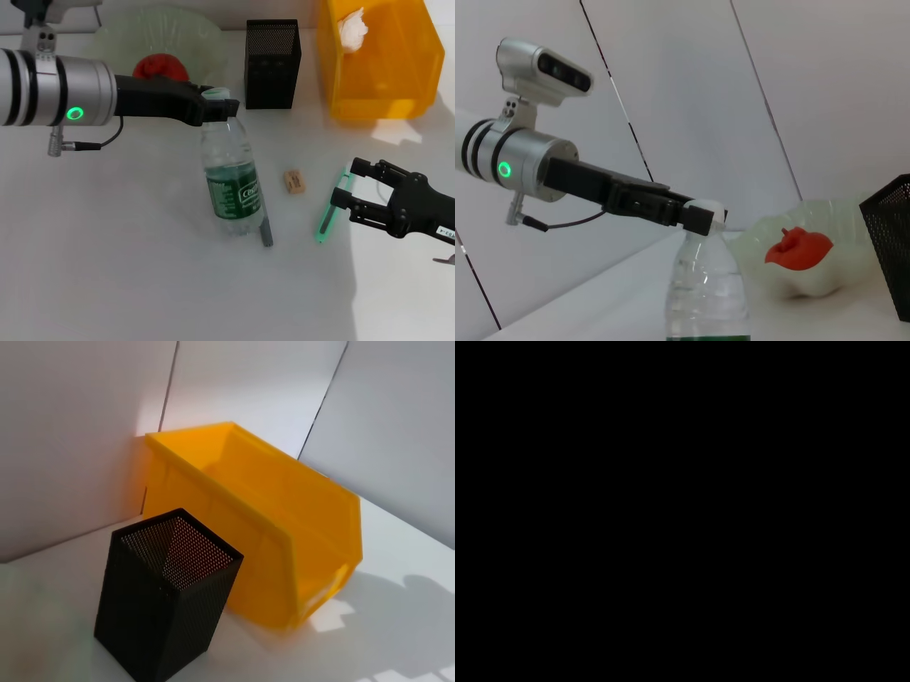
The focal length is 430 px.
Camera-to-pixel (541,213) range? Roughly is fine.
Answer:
approximately 905 millimetres
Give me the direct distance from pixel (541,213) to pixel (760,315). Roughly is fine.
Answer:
approximately 580 millimetres
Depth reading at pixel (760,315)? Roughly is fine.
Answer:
approximately 476 millimetres
